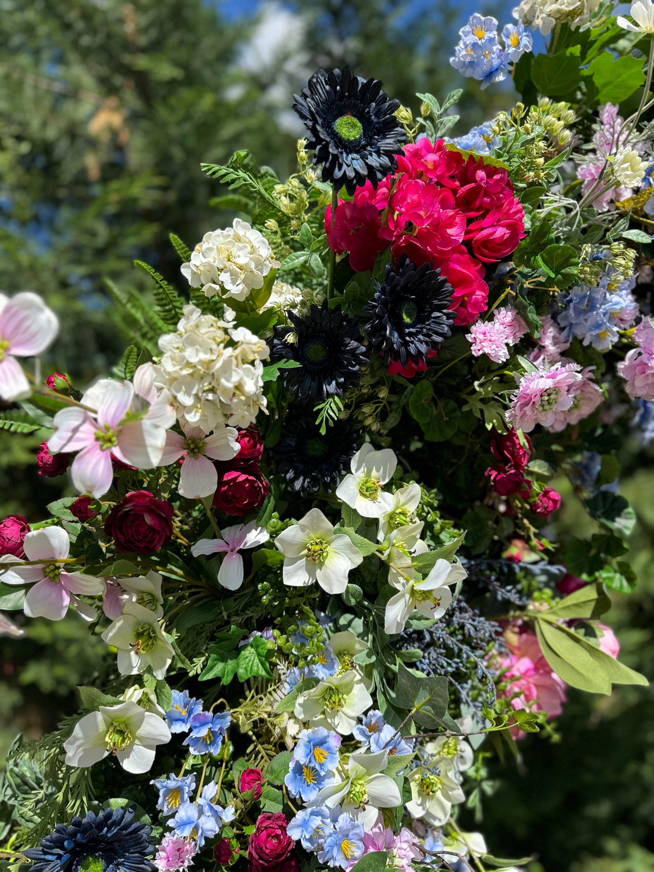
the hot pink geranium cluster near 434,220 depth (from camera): 24.1 inches
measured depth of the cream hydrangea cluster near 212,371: 21.1 inches
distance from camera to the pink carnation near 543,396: 25.1 inches
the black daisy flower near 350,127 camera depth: 23.0 inches
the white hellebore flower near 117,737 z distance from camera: 22.6 inches
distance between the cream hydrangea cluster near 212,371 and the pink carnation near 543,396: 11.0 inches
